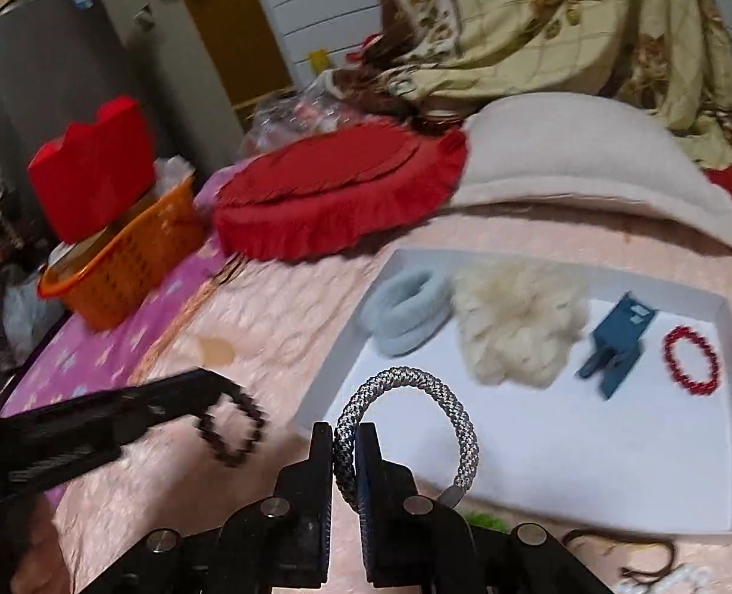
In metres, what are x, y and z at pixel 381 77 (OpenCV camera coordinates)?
(0.053, -0.582, 0.842)

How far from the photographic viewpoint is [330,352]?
274mm

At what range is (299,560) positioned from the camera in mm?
60

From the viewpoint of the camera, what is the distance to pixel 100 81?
1060 mm

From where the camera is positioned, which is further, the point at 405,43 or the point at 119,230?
the point at 405,43

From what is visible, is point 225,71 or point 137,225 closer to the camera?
point 137,225

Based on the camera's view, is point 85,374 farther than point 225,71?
No

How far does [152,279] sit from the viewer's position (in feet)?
1.721

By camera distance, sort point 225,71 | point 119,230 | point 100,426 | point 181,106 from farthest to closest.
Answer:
point 181,106, point 225,71, point 119,230, point 100,426

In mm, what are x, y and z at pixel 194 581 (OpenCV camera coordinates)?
(-34, 57, 52)

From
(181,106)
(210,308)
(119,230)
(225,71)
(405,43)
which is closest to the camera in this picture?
(210,308)

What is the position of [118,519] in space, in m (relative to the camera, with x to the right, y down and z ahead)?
(-0.215, 0.190, 0.221)

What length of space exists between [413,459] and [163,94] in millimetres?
1853

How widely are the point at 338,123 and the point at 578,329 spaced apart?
2.645 ft

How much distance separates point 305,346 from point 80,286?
36.7cm

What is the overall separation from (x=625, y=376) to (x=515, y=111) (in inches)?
14.52

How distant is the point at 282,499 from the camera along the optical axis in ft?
0.241

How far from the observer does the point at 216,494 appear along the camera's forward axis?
0.760 ft

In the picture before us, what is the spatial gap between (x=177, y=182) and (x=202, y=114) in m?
1.143

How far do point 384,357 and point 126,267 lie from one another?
16.76 inches

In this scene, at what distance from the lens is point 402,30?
78.5 centimetres

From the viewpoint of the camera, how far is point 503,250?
1.207 feet

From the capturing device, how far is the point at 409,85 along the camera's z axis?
0.787 meters
